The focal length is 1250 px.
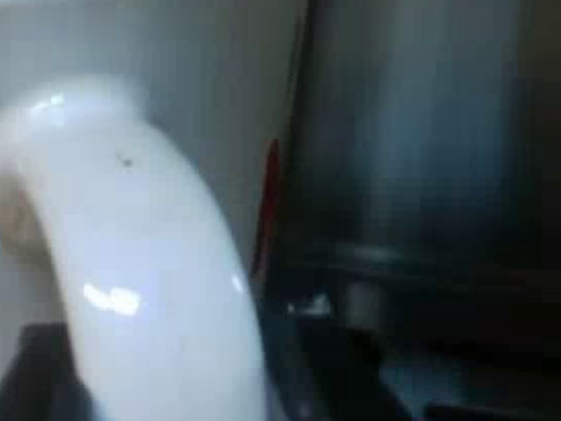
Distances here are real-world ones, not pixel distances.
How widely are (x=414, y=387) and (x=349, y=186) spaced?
0.115 feet

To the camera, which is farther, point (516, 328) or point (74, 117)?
point (516, 328)

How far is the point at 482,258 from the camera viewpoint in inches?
8.72

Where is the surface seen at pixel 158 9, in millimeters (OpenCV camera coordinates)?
(-12, -20, 125)

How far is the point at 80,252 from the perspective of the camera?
10.2 centimetres

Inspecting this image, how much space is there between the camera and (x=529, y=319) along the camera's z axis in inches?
8.49

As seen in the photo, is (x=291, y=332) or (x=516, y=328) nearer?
(x=291, y=332)

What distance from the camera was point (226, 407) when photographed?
0.10 m

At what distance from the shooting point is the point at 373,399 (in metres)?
0.09

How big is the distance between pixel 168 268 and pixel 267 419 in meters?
0.01

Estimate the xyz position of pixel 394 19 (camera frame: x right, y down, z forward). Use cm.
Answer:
(1.7, -2.9, 19.2)

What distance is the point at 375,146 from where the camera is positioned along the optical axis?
0.684ft

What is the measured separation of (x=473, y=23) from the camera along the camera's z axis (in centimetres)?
19.2

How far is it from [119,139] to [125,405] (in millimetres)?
29

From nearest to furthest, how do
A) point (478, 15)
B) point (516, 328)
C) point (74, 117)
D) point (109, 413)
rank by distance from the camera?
1. point (109, 413)
2. point (74, 117)
3. point (478, 15)
4. point (516, 328)

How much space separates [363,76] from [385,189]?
2.3 centimetres

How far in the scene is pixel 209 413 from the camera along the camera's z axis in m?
0.10

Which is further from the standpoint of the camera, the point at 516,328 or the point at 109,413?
the point at 516,328

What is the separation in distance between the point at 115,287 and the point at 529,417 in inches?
4.57

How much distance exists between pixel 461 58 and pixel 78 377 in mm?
115

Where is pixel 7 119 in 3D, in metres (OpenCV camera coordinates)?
(-0.027, -0.009, 0.121)

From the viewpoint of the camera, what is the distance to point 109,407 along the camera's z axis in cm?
9.4

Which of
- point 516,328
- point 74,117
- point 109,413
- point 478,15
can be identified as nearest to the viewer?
point 109,413
